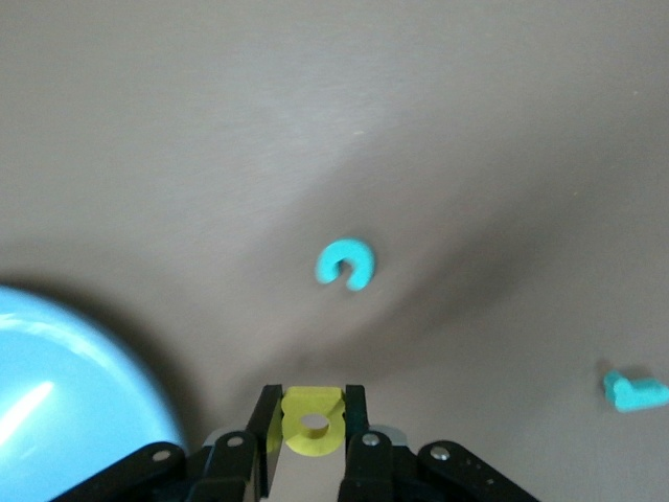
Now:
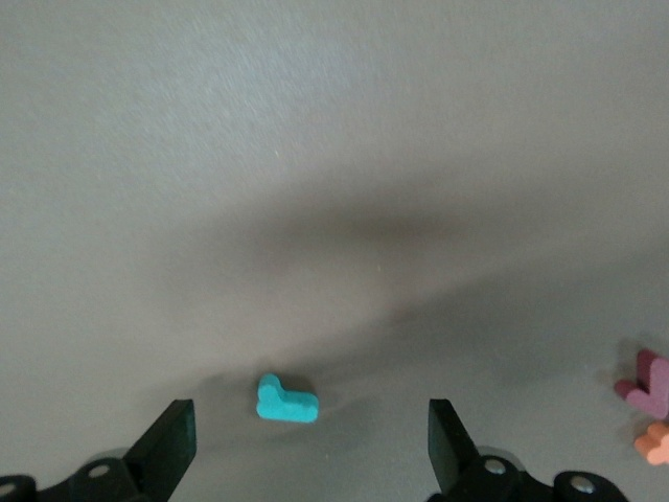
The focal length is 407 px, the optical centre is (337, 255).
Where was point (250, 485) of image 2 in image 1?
[616, 476]
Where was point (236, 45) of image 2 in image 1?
[520, 116]
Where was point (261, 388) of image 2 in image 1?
[615, 384]
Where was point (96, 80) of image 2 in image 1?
[419, 183]
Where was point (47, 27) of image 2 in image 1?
[376, 159]
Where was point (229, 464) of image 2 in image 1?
[592, 461]
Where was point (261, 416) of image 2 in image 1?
[613, 410]
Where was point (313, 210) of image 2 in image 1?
[614, 222]
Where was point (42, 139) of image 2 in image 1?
[387, 242]
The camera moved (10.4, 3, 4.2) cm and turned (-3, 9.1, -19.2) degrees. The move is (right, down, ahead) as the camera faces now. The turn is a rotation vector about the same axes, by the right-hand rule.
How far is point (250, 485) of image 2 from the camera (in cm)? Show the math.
Match in image 1: (616, 476)
Lens distortion: small
With the camera's turn undone = (616, 476) rotated by (3, -9.1, 19.2) degrees = (451, 495)
Parallax in x = 451 - 250 = 201 px
Pixels from centre = 451 - 337 = 114 px
Depth = (focal length * move right - pixels from centre * move ahead) / parallax = (407 * 10.4 - 114 * 4.2) / 201 = (4232.8 - 478.8) / 201 = 3754 / 201 = 18.7 cm
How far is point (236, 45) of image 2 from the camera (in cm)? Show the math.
Match in image 1: (520, 116)
Lens distortion: small
With the camera's turn undone = (520, 116) rotated by (3, -9.1, 19.2) degrees = (486, 157)
Parallax in x = 486 - 236 = 250 px
Pixels from centre = 486 - 337 = 149 px
Depth = (focal length * move right - pixels from centre * move ahead) / parallax = (407 * 10.4 - 149 * 4.2) / 250 = (4232.8 - 625.8) / 250 = 3607 / 250 = 14.4 cm
